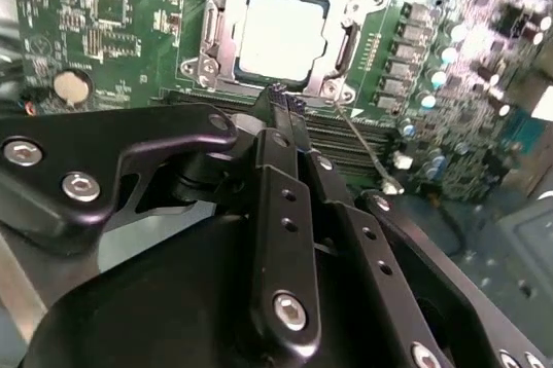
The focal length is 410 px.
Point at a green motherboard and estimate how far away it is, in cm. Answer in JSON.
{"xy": [436, 2], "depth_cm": 21.2}
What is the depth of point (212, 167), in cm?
10.7
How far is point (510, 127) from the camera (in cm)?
24.6
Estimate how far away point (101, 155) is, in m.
0.080
